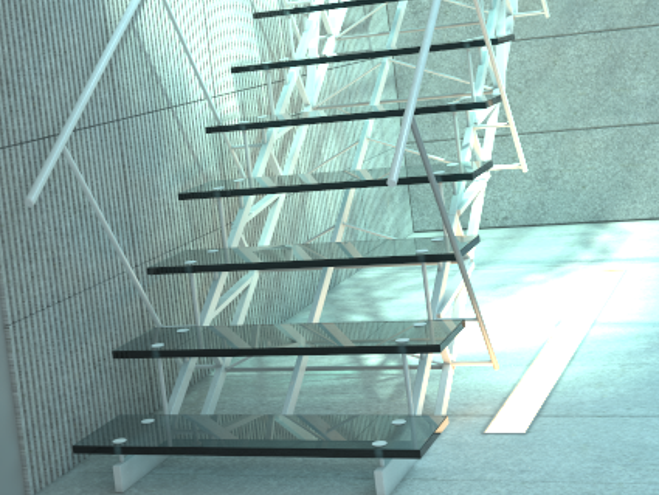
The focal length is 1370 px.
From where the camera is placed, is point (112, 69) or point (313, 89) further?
point (313, 89)

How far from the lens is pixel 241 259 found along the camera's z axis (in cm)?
356

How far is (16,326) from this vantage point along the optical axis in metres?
3.20

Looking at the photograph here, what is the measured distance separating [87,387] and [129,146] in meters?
0.68

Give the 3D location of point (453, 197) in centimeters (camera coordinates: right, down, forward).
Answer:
(33, -14, 372)

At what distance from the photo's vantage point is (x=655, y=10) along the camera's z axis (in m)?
5.72

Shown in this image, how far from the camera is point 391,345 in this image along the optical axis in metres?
3.17

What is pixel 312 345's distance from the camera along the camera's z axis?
3254 millimetres

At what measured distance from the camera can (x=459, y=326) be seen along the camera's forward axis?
130 inches

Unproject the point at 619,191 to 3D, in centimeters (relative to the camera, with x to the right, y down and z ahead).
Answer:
(122, -24, 593)

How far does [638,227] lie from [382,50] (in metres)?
2.13

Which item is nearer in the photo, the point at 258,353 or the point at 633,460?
the point at 633,460

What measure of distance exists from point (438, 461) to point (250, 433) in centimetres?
43

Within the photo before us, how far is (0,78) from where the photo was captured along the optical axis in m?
3.18

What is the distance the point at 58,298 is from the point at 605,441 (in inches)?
52.3

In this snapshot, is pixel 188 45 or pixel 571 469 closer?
pixel 571 469

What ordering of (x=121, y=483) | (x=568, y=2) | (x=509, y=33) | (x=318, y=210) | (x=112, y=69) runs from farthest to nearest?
(x=568, y=2)
(x=318, y=210)
(x=509, y=33)
(x=112, y=69)
(x=121, y=483)

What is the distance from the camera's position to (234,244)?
12.7ft

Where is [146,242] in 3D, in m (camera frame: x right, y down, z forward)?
(-0.51, -0.01, 3.85)

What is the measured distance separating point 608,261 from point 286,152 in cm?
126

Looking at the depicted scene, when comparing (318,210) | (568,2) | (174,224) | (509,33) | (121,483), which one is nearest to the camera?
(121,483)

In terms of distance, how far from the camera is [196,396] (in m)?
3.95

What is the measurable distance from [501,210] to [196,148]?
2.26m
